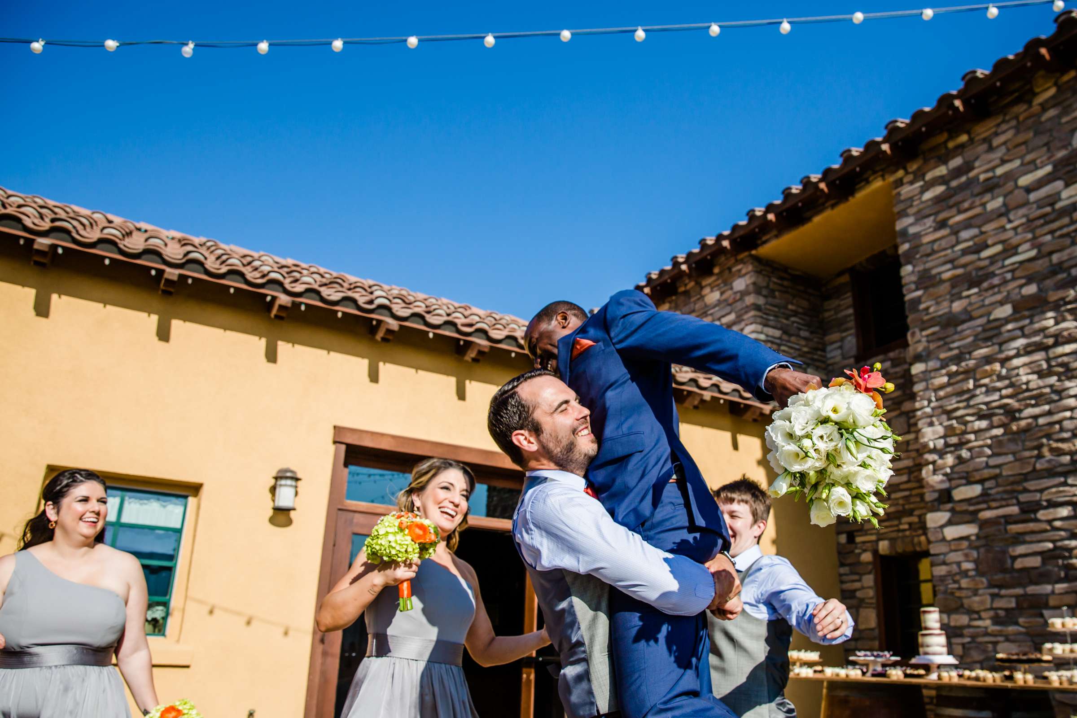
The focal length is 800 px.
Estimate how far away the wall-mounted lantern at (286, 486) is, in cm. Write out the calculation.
Opposite edges: (287, 467), (284, 510)
Physical size ~ 31.0 cm
Size in the image = sqrt((287 - 284)**2 + (510 - 467)**2) = 43 px
Distance = focal length * physical size / size in the image = 800 * 31.0 / 43 = 576.7 cm
